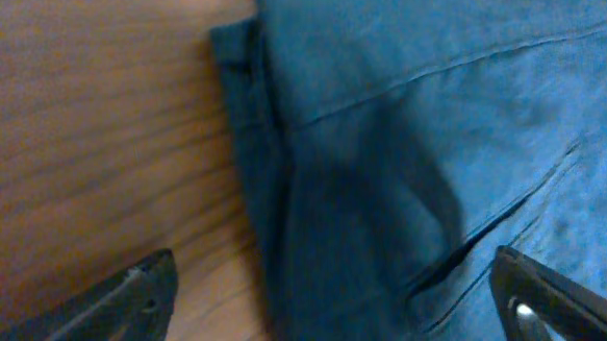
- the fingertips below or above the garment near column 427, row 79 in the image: Below.
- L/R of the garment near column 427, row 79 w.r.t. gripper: Right.
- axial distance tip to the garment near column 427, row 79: 3.9in.
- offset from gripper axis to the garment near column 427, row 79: 1.9in to the right, 1.3in up.
